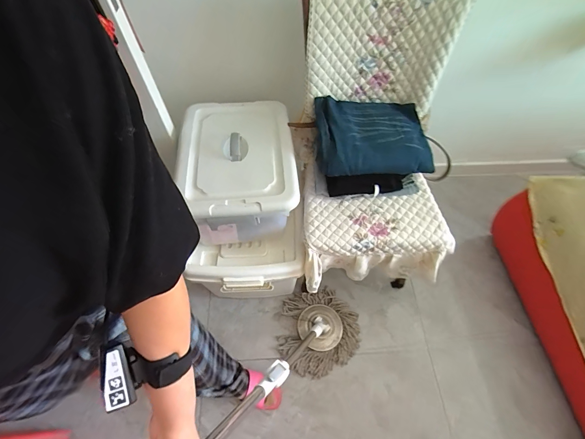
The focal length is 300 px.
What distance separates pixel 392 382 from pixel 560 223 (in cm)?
74.2

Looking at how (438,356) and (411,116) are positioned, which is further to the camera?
(438,356)

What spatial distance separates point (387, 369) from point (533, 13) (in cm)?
114.2

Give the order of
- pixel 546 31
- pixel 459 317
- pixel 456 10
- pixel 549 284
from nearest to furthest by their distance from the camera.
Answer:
1. pixel 456 10
2. pixel 546 31
3. pixel 549 284
4. pixel 459 317

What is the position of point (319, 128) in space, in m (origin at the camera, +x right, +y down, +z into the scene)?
(0.076, -0.255, 0.848)

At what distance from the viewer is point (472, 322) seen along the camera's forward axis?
1.138 m

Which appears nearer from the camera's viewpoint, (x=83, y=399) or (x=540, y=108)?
(x=83, y=399)

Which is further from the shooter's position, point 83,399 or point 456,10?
point 83,399

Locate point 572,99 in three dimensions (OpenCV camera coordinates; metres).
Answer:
(0.993, -0.426, 1.076)

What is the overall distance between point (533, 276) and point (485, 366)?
0.354 meters

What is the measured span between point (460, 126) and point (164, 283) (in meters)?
1.486

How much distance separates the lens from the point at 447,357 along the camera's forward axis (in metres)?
1.084

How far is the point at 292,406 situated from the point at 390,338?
41.9cm

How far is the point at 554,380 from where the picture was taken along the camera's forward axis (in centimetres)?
101.2

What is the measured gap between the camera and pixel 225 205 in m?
0.739

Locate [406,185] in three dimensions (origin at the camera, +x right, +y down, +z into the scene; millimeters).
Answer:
(342, -101, 907)

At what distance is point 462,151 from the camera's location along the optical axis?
147.4 cm

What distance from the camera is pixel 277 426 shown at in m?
0.968

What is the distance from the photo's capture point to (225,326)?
1.137 meters

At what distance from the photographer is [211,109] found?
0.934 metres

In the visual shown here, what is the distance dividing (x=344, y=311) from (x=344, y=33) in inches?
35.15

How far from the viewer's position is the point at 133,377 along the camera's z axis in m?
0.342

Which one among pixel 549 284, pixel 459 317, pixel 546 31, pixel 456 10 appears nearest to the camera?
pixel 456 10
